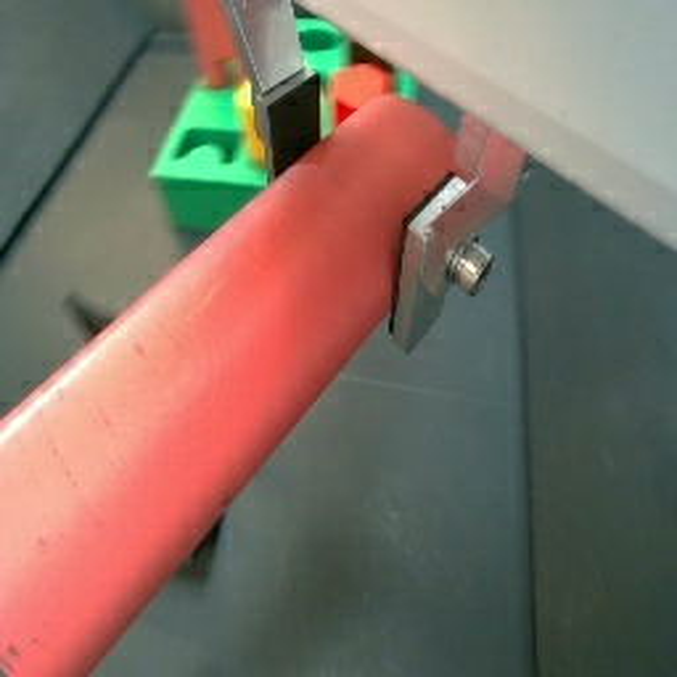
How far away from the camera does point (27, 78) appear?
0.463m

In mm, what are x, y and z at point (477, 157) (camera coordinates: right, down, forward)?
(41, -38, 114)

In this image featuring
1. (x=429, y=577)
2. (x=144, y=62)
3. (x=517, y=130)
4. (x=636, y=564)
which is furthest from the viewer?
(x=144, y=62)

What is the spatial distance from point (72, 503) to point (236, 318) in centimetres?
4.9

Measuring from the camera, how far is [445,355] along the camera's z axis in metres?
0.336

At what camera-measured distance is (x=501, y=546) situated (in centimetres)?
27.0

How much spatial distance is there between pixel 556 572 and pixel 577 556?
14mm

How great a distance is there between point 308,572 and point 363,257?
7.76 inches

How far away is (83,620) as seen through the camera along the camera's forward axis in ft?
0.308

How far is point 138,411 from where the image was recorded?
99mm

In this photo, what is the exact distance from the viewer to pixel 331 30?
0.477 meters

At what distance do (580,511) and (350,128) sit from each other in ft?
0.725

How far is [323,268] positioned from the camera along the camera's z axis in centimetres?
12.1

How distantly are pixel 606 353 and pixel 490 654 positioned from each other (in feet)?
0.533

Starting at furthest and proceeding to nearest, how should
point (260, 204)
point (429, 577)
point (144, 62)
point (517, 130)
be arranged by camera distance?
point (144, 62) > point (429, 577) > point (260, 204) > point (517, 130)

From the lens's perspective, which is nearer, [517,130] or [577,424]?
[517,130]

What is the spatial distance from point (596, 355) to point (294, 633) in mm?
240

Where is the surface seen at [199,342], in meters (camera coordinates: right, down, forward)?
(-0.034, 0.001, 0.106)

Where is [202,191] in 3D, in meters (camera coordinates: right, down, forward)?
(-0.119, -0.102, 0.380)

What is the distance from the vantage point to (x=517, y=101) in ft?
0.207

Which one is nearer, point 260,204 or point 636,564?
point 260,204

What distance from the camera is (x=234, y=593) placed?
0.873ft

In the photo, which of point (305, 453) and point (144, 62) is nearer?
point (305, 453)
